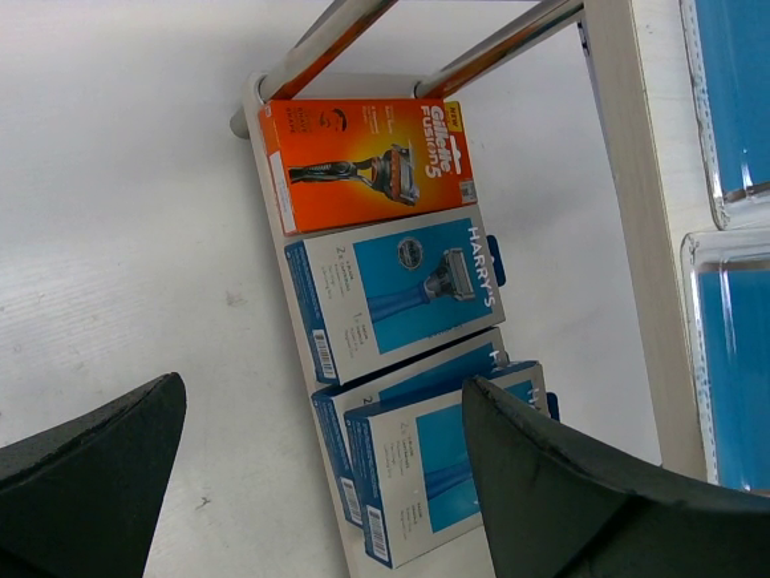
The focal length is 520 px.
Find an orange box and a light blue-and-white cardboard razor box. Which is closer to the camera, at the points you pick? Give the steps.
Orange box: pixel (352, 162), depth ≈ 41.8 cm
Light blue-and-white cardboard razor box: pixel (479, 355), depth ≈ 46.9 cm
Depths: 41.8 < 46.9
Closer: orange box
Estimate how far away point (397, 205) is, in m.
0.440
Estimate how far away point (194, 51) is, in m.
0.448
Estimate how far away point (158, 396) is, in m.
0.127
